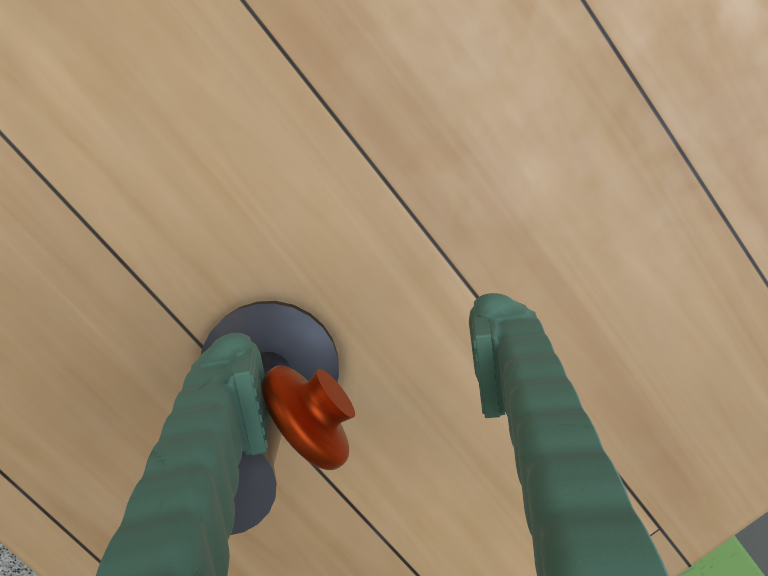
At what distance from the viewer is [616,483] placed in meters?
0.103

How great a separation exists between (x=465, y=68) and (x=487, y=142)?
0.046 metres

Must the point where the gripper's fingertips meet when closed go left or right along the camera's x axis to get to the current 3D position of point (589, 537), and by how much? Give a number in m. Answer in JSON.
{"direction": "right", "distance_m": 0.041}

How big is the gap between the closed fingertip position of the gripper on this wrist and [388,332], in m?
0.130

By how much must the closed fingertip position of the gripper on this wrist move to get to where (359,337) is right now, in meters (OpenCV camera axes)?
(-0.010, 0.001, 0.129)

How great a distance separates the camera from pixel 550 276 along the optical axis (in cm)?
36.1

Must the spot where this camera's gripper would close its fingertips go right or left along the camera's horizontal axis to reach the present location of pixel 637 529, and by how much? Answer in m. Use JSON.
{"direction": "right", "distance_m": 0.049}

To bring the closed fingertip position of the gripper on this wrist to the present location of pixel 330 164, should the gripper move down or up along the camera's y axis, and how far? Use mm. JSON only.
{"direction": "up", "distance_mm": 108}

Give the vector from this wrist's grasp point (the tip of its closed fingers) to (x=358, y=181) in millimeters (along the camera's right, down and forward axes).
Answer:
(-9, -98, 109)

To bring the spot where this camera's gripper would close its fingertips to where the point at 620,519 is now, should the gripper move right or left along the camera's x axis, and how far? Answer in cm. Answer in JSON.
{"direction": "right", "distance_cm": 4.7}

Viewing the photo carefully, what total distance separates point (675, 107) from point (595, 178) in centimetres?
6.6

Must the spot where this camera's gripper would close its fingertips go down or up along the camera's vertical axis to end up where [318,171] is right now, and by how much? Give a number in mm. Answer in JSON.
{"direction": "up", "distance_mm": 104}

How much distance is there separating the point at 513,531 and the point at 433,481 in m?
0.073

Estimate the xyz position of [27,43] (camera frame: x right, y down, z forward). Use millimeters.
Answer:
(-205, -141, 313)

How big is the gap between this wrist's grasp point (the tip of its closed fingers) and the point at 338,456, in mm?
42

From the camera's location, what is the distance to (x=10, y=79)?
316 mm

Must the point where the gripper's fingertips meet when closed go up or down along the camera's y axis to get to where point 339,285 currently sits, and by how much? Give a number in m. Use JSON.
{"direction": "up", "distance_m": 0.033}

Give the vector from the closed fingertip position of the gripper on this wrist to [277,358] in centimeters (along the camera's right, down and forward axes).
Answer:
(-5.9, 1.2, 10.4)

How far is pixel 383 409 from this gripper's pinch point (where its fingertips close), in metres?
0.149

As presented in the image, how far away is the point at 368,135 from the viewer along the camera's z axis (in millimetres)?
335
